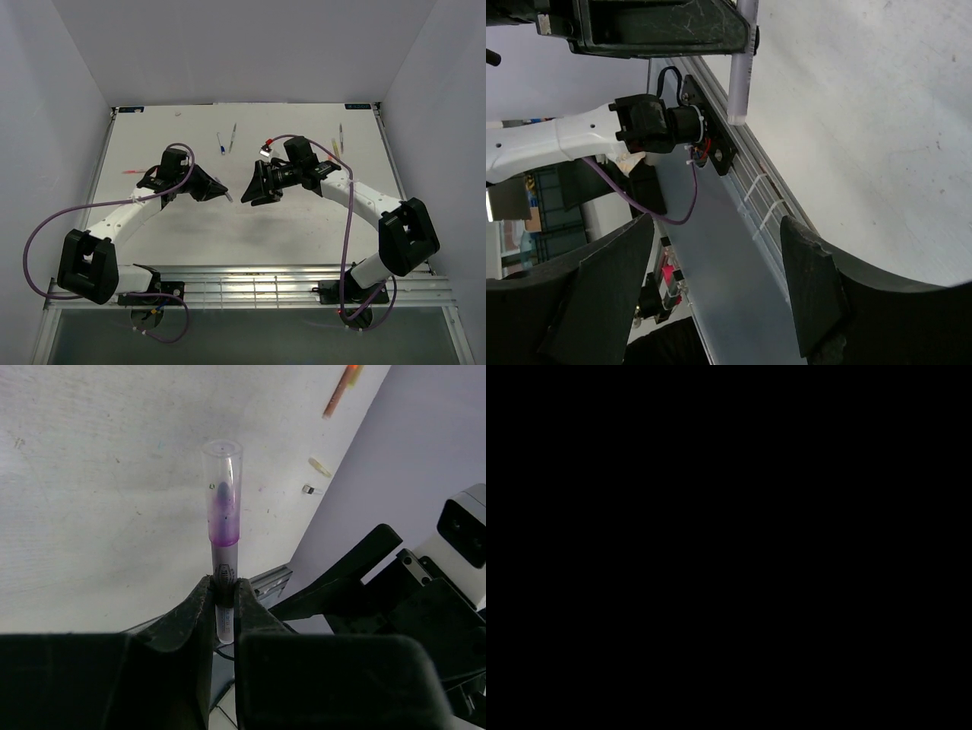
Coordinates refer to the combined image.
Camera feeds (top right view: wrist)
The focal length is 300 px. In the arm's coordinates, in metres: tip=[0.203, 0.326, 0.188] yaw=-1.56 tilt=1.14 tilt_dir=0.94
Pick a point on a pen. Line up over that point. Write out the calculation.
Pen: pixel (741, 67)
Where the gripper would land: (912, 176)
Gap right in the picture ≈ -0.016 m
Gap up in the picture ≈ 0.074 m
Picture right, in the arm's axes = (cos(yaw), sin(yaw)) = (cos(-1.56), sin(-1.56)) = (0.011, -1.000)
Picture up, in the arm's axes = (-sin(yaw), cos(yaw)) = (1.000, 0.011)
Move = gap right * picture right + gap up * picture up = -0.016 * (0.011, -1.000) + 0.074 * (1.000, 0.011) = (0.074, 0.017) m
Goal = tip + move = (0.203, 0.326) + (0.074, 0.017) = (0.277, 0.343) m
Distance to move = sqrt(0.074^2 + 0.017^2) = 0.076 m
Lined up to begin with (within 0.02 m)? 0.076 >= 0.02, so no
